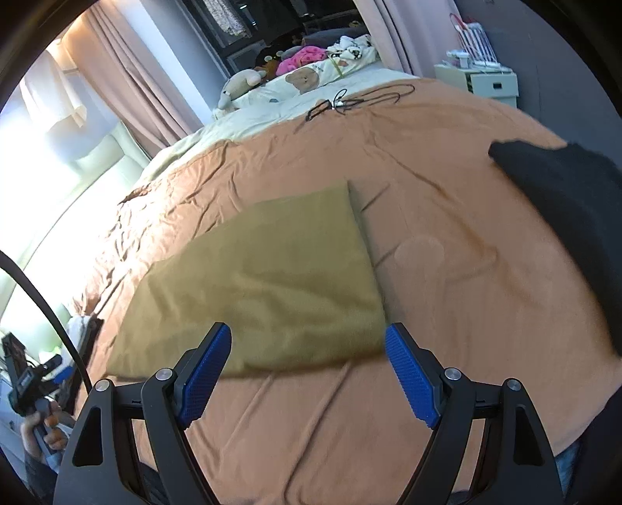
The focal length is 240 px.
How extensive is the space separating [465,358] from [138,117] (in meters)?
2.10

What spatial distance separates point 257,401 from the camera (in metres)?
0.22

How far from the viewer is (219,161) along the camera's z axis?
0.81 metres

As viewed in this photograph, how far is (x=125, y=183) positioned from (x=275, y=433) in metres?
1.82

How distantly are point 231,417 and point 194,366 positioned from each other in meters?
0.19

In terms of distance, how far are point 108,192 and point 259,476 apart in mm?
1744

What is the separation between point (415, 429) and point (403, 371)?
0.11 m

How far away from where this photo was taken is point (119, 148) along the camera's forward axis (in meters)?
1.28

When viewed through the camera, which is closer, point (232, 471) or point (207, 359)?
point (207, 359)

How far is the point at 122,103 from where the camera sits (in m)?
1.16

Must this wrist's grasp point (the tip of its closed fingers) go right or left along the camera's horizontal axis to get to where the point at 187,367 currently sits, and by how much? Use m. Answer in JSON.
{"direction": "left", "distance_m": 0.045}

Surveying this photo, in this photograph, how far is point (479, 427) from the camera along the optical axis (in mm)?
125

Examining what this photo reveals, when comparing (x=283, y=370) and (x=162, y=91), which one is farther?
(x=162, y=91)

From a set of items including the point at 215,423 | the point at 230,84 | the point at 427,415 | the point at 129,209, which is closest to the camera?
the point at 427,415

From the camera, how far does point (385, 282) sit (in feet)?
0.85

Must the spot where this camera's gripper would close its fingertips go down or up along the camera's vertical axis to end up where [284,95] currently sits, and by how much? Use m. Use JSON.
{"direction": "up", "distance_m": 1.077}

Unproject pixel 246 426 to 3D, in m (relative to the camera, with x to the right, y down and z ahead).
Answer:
(-0.062, 0.161, 0.205)

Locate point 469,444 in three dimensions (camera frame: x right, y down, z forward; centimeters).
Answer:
(12.1, 13.5, 11.9)

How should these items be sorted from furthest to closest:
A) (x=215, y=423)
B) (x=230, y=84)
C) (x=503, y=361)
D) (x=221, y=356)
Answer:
(x=230, y=84)
(x=215, y=423)
(x=503, y=361)
(x=221, y=356)

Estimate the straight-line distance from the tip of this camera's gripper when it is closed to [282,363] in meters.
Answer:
0.13

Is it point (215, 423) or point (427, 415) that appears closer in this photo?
point (427, 415)

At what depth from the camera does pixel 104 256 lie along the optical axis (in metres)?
0.72

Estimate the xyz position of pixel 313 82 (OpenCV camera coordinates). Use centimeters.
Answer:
(3.2, -110.8, 122.4)

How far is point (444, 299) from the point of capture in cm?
21.8

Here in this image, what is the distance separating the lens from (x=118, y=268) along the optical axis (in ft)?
2.33

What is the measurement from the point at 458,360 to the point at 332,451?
0.427ft

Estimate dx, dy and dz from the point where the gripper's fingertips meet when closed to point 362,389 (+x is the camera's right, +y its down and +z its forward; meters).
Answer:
(0.046, 0.072, 0.065)
